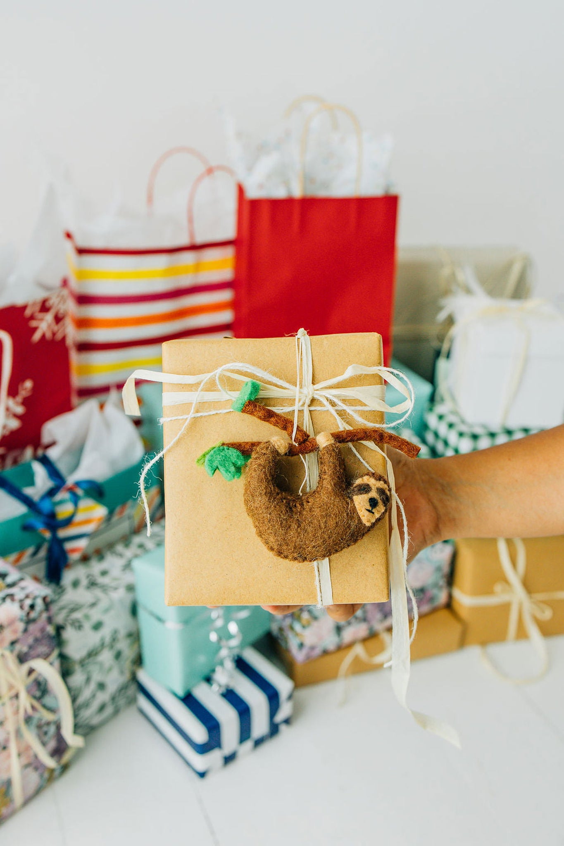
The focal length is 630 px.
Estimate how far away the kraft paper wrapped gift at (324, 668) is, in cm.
112.9
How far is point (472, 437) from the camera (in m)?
1.222
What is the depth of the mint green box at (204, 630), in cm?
96.7
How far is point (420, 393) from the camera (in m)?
1.271
